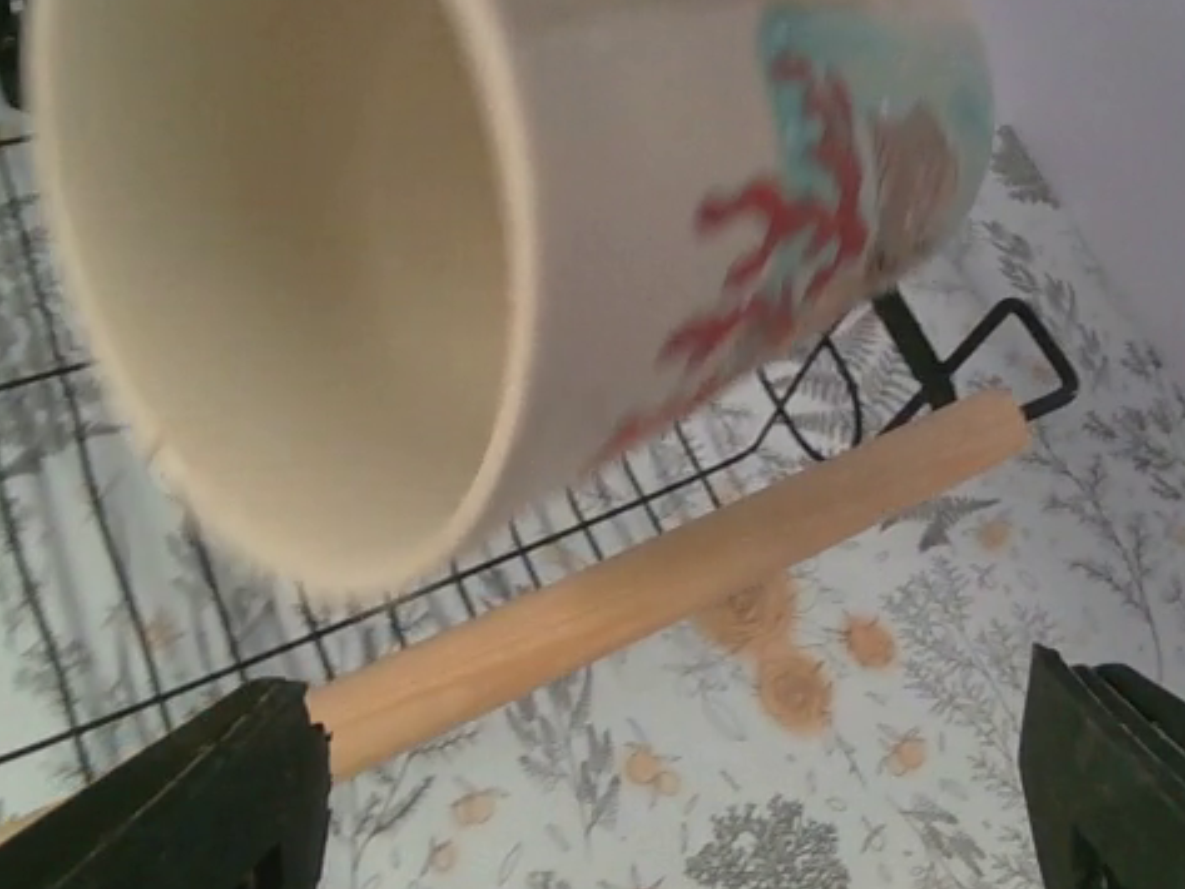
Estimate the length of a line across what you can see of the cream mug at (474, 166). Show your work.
Real size ≈ 14.1 cm
Endpoints: (38, 166), (985, 166)
Size in pixels = 985 - 38 = 947 px
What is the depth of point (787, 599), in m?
0.444
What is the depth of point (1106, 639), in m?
0.465
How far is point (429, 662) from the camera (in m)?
0.210
